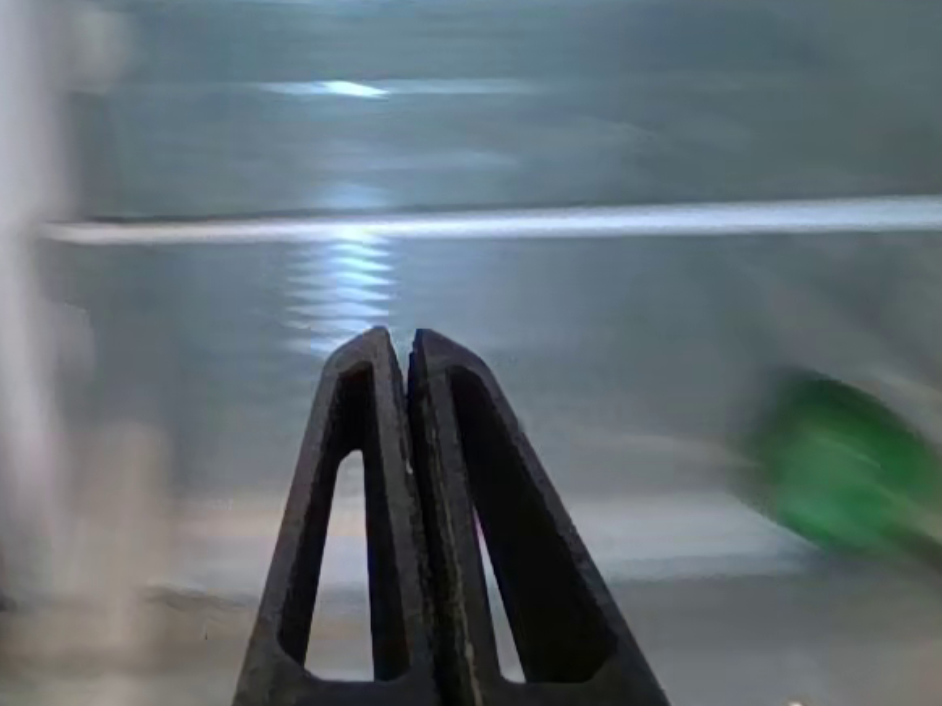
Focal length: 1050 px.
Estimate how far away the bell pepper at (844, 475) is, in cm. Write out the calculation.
Physical size ≈ 8.0 cm
Opposite edges: (807, 542), (885, 405)
Size in pixels = √((885 − 807)² + (542 − 405)²) = 158 px
Distance = focal length × physical size / size in pixels = 1050 × 8.0 / 158 = 53.2 cm
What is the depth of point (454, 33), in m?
0.453
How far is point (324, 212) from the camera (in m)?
0.499
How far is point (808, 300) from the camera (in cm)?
59.4
